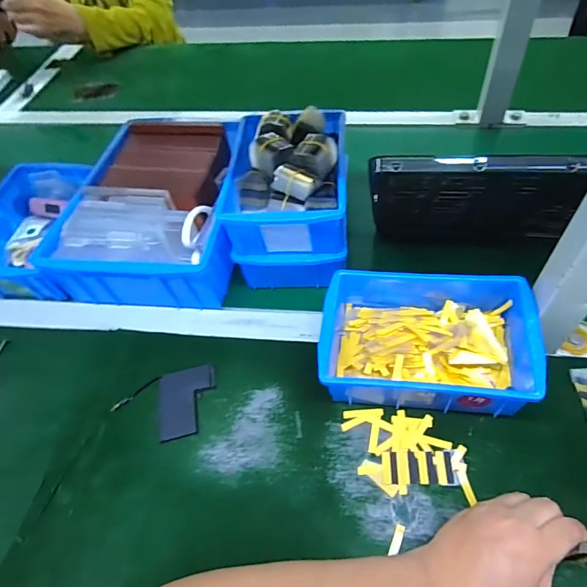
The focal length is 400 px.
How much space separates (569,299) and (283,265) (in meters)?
0.296

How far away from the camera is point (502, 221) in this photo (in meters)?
0.420

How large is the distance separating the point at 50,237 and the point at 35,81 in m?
0.678

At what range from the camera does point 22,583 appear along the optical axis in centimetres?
34.0

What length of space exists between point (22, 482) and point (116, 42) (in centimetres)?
98.5

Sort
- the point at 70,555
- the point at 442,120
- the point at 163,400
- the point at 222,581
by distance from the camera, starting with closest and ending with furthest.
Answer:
the point at 222,581 < the point at 70,555 < the point at 163,400 < the point at 442,120

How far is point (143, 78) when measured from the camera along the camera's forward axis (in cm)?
94.9

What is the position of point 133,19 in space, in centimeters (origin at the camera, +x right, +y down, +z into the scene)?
(-35.8, -62.5, 103.4)

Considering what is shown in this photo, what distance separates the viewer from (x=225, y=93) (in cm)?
109.4

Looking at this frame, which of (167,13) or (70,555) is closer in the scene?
(70,555)

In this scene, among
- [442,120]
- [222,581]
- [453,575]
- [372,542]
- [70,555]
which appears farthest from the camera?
[442,120]

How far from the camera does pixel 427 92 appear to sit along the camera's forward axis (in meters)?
1.286

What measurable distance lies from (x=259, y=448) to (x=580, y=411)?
321mm

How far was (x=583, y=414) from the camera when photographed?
0.350 metres

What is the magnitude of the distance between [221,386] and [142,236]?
203mm

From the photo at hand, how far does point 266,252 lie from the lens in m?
0.459

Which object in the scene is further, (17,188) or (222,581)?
(17,188)

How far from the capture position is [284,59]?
1.142 metres

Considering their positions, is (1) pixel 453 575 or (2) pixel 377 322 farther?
(2) pixel 377 322

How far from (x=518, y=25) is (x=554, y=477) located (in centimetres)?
59.9

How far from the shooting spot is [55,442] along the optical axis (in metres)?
0.420

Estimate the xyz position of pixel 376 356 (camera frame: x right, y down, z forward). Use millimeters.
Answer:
(86, 66, 393)

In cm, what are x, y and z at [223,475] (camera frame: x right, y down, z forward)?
(-6.6, 17.4, 37.0)
